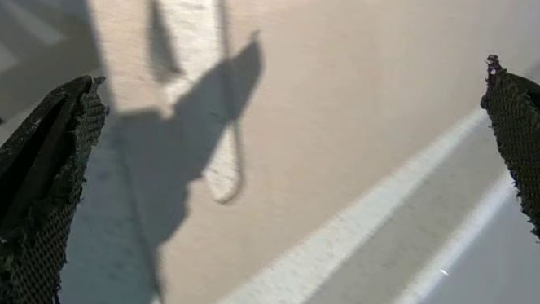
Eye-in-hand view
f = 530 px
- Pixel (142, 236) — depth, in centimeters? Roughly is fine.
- Around 20cm.
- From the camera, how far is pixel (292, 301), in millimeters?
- About 301mm.
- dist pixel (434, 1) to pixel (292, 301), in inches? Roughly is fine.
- I'd say 7in.
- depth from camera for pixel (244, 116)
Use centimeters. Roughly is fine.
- Somewhere near 22cm.
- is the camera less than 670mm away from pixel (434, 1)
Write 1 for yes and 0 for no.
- 1
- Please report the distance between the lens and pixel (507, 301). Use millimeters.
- 298mm from the camera.
